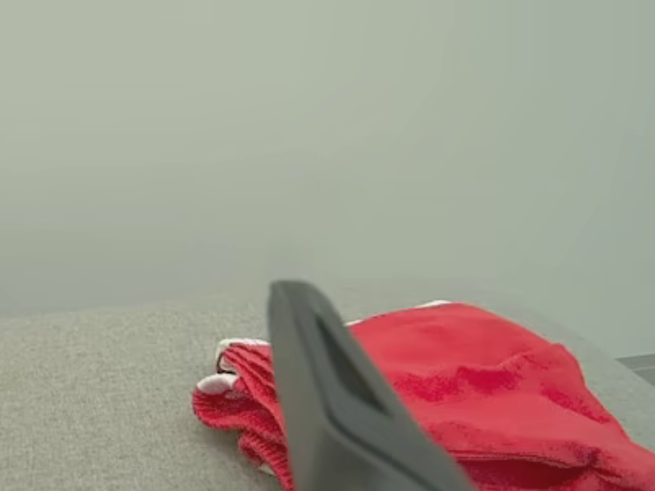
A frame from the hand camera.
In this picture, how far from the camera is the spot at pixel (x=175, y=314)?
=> ~49.4 cm
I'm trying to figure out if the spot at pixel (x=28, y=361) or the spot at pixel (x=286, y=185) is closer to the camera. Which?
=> The spot at pixel (x=28, y=361)
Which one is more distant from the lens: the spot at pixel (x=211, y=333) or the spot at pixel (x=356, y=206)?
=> The spot at pixel (x=356, y=206)
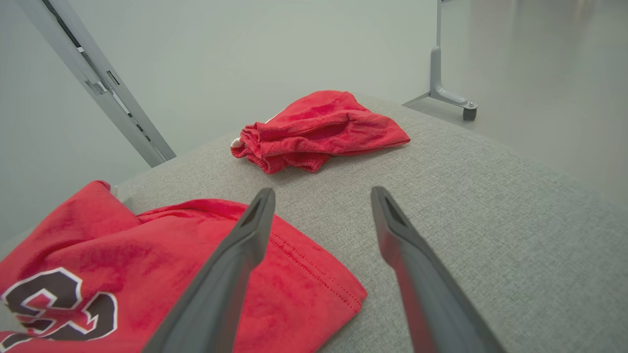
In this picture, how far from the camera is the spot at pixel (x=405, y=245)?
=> ~7.8 cm
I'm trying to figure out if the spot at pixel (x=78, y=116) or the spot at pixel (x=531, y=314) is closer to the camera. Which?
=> The spot at pixel (x=531, y=314)
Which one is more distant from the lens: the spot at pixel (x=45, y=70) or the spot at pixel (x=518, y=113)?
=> The spot at pixel (x=518, y=113)
